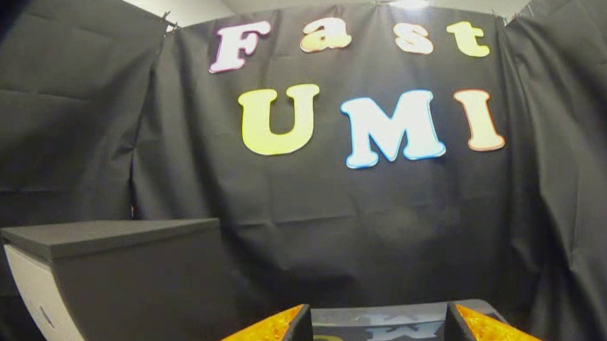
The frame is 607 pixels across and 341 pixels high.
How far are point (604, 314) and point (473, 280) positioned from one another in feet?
1.745

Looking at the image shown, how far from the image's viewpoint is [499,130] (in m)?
0.946

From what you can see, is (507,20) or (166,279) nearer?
(166,279)

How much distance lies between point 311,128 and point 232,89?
0.414m

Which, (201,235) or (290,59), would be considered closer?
(201,235)

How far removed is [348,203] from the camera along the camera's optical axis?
3.244 feet

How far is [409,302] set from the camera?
2.800 feet

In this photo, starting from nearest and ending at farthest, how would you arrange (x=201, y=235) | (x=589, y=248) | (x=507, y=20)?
(x=201, y=235)
(x=589, y=248)
(x=507, y=20)

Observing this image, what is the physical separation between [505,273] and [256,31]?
1.669 metres

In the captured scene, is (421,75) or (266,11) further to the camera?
(266,11)

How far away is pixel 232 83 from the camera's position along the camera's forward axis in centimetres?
118.7

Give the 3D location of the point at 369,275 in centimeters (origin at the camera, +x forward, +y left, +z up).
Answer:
(90.3, -21.3, -41.3)

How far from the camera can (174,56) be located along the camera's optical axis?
1.194m

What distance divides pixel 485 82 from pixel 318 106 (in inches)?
28.57

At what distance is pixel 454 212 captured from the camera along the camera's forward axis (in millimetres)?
912

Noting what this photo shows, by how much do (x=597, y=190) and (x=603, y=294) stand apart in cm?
39.8

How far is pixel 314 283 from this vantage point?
3.041 feet

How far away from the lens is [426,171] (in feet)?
3.178

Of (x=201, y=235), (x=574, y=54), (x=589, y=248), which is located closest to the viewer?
(x=201, y=235)

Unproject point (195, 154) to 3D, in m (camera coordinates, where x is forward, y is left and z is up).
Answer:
(1.100, 0.441, 0.079)

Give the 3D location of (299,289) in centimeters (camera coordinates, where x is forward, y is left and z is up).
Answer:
(93.3, 3.4, -47.3)

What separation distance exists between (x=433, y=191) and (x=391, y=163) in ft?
0.636

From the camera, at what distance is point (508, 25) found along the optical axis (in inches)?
41.58
